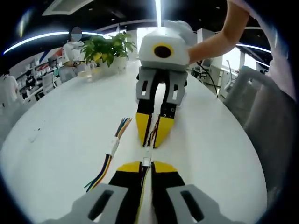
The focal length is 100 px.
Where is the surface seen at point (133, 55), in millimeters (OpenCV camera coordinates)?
(-812, -3178, 4494)

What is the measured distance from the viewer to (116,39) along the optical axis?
447 mm

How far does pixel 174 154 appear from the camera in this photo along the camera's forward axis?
0.134m

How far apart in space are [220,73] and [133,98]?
12.645ft

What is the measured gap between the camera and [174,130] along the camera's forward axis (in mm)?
174

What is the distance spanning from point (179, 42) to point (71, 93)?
0.496 metres

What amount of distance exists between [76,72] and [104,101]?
4.331 ft

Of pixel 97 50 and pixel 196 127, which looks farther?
pixel 97 50

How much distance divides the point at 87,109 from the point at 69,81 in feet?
2.691

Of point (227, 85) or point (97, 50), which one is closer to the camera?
point (97, 50)

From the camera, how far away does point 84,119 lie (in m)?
0.204

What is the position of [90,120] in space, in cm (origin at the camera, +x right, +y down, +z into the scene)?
(-13.6, 1.1, 20.2)

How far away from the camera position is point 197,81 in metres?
0.453

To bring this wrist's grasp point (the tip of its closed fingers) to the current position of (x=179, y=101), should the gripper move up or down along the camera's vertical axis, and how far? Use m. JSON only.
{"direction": "up", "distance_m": 0.071}

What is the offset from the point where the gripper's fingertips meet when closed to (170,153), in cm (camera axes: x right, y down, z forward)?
(3.4, 0.6, 1.1)

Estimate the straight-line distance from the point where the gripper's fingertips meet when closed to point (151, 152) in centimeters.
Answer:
1.5

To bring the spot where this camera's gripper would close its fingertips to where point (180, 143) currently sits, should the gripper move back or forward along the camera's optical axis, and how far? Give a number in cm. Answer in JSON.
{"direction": "forward", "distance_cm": 2.5}

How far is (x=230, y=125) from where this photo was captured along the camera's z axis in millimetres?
176

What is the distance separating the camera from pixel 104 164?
114mm

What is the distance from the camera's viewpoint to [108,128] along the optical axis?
179 millimetres

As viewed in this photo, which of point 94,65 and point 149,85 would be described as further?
point 94,65

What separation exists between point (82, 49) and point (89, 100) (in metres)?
0.505

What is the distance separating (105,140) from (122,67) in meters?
0.570

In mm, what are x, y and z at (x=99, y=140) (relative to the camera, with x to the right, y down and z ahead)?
(-86, 44, 154)

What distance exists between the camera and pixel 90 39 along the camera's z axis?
421mm

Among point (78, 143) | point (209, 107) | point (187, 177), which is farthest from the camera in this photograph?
point (209, 107)

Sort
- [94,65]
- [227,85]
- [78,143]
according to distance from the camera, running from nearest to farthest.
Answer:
1. [78,143]
2. [94,65]
3. [227,85]
